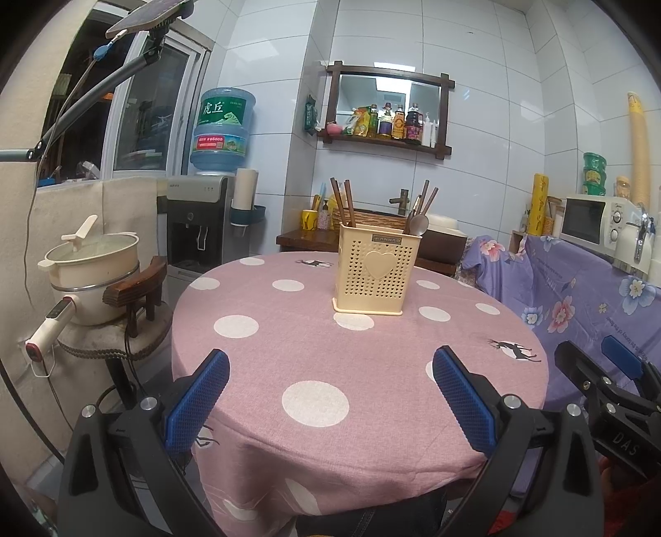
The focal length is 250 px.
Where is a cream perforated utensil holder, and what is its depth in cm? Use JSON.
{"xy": [376, 269], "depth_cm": 43.5}
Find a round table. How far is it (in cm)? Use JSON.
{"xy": [313, 351], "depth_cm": 33.3}
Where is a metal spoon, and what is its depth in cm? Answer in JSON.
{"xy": [419, 225], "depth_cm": 42.5}
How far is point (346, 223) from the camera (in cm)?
43.1
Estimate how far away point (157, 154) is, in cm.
87.2
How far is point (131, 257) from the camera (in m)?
0.48
